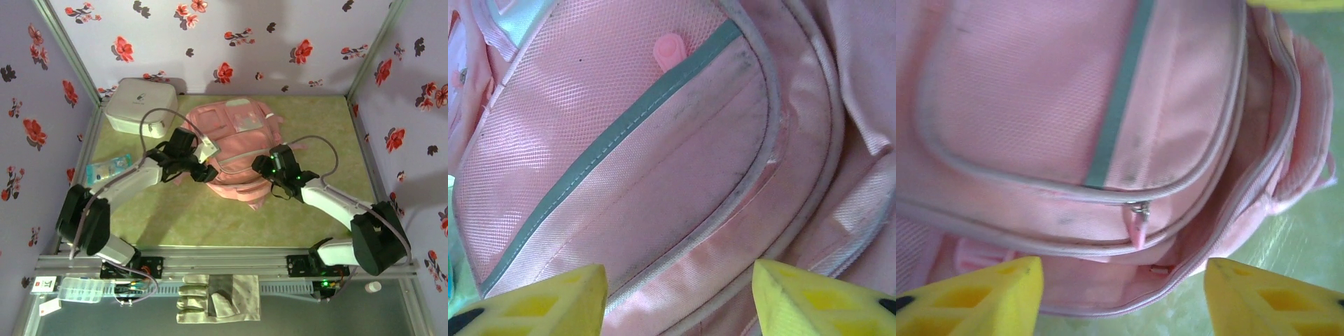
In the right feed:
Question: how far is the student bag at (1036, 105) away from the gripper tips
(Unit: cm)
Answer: 8.2 centimetres

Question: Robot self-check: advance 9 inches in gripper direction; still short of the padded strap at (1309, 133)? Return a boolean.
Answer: False

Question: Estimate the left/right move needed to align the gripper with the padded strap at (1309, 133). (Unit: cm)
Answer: 12.2 centimetres to the right

